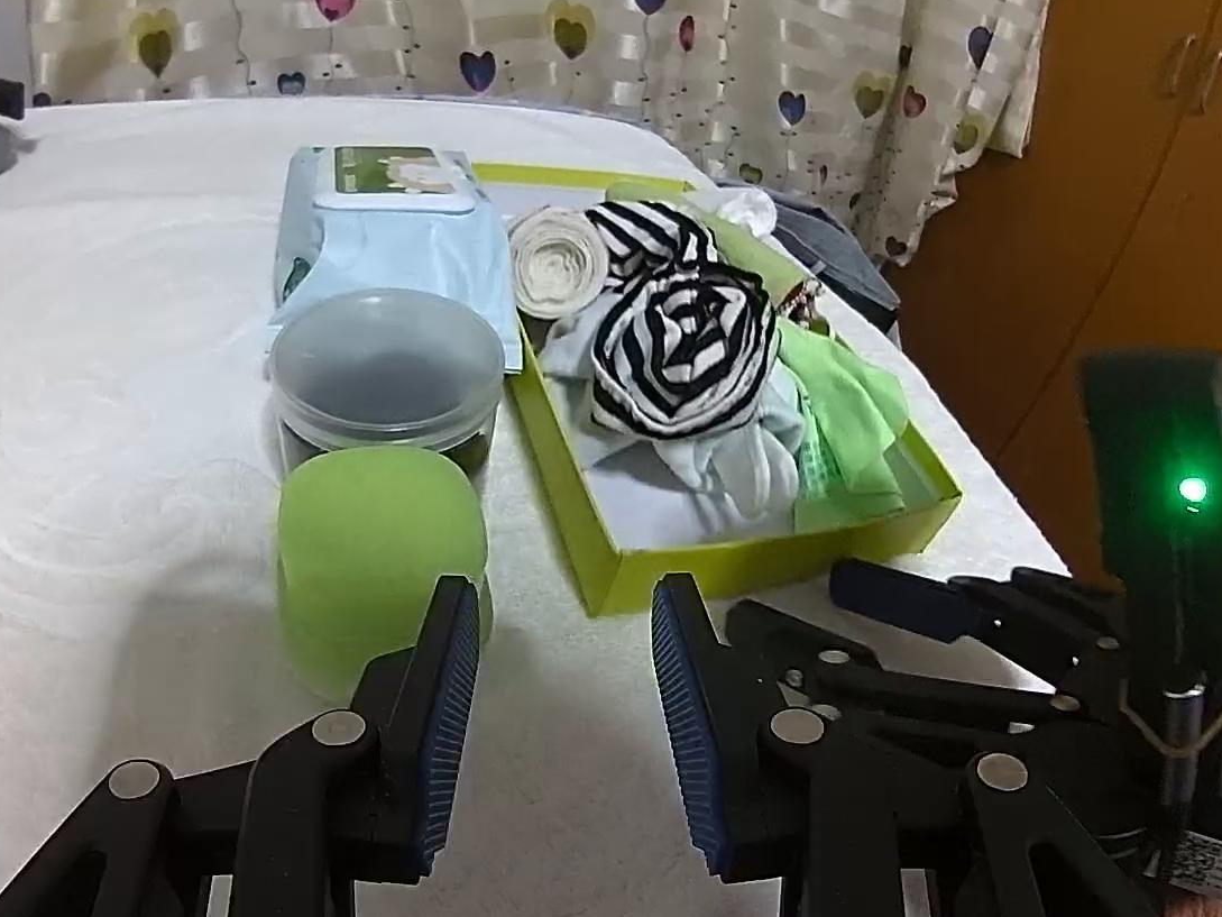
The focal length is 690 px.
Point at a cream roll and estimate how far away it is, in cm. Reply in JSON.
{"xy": [557, 263], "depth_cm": 27.1}
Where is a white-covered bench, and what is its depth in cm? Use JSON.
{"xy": [1, 442], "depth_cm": 20.6}
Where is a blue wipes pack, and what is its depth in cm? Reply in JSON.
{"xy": [383, 229], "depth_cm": 24.3}
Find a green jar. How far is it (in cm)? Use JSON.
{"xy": [383, 555], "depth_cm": 14.5}
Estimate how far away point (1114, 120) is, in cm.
66.4
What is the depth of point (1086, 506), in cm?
78.5
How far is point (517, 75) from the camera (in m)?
0.741
